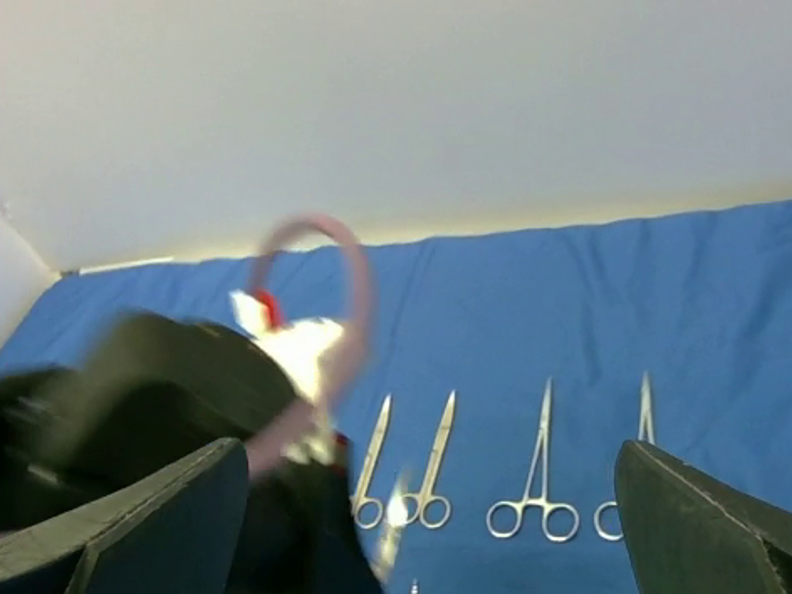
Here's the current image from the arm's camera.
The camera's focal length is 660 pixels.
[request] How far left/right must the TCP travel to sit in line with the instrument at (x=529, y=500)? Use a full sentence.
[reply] The side-to-side move that centers the gripper on the instrument at (x=529, y=500) is 81 mm to the right.
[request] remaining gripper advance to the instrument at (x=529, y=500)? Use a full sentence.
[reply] The instrument at (x=529, y=500) lies ahead of the gripper tips, along the gripper axis, by 174 mm.
